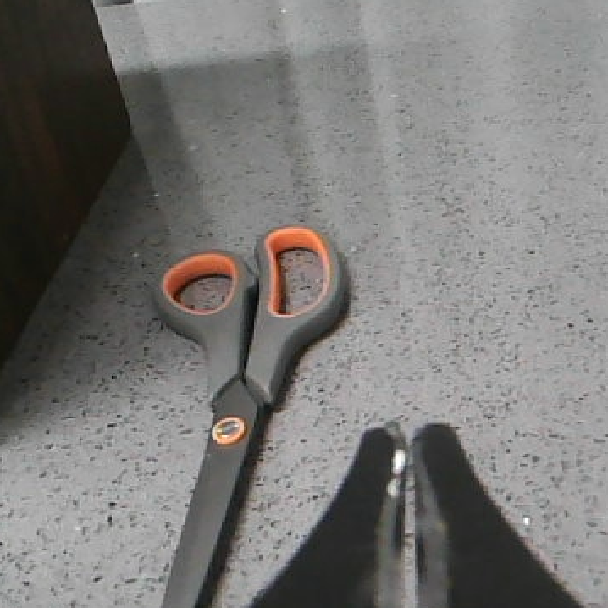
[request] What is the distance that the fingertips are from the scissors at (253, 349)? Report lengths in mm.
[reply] About 188 millimetres from the scissors at (253, 349).
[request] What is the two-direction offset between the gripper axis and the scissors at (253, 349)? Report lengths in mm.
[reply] It's 54 millimetres to the left and 63 millimetres down in the gripper's frame.
